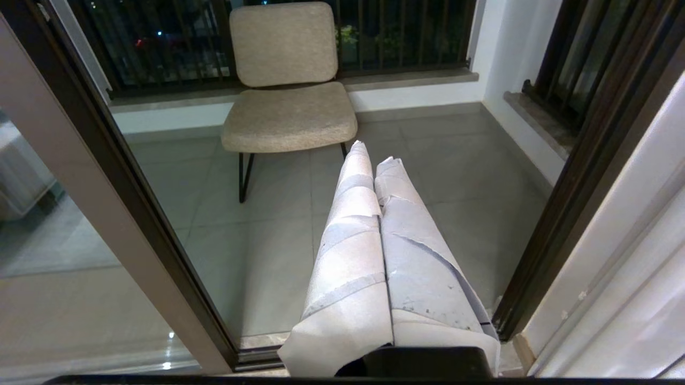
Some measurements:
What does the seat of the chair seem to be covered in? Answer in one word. Fabric
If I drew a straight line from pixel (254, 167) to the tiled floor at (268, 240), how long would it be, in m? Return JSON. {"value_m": 0.58}
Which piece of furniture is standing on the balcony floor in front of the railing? A beige chair
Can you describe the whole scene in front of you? I'm looking through an open sliding door onto a small balcony at night, with an upholstered chair by the dark railing. My two gripper fingers, wrapped in whitish material, reach forward over the grey tiles. A white curtain hangs on the right, and a glass panel is on the left.
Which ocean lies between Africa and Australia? The Indian Ocean
